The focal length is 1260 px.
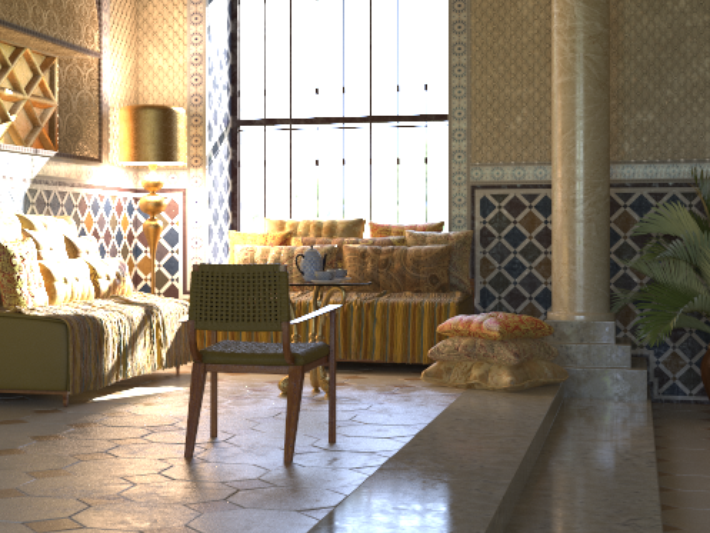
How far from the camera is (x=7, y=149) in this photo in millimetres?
11587

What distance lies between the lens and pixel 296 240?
13.9 meters

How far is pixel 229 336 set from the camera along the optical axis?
13.1 metres

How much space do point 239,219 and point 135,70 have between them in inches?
88.3

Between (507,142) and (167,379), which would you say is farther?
(507,142)

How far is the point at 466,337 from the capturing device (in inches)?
461

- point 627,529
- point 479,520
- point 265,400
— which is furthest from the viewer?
point 265,400

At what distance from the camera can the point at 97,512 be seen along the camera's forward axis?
624cm

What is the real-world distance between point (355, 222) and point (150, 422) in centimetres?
521

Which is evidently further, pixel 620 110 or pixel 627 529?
pixel 620 110

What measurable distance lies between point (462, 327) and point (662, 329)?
1.76 m

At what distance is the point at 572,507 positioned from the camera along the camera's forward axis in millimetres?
7372

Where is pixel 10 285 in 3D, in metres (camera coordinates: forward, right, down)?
(10.24, -2.82, 0.15)

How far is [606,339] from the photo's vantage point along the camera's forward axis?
12.7 m

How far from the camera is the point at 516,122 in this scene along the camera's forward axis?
45.3ft

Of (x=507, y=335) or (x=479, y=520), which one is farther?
(x=507, y=335)

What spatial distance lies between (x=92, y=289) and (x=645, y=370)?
5306mm

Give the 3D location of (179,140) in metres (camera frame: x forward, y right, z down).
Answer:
(13.70, -1.92, -1.37)

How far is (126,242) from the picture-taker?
14.4m

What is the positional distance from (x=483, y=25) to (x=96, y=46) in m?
4.22

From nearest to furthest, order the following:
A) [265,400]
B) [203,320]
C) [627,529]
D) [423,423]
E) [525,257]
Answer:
[627,529]
[203,320]
[423,423]
[265,400]
[525,257]

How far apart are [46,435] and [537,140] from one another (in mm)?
6994

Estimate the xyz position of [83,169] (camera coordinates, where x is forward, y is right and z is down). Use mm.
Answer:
(13269, -2882, -1031)
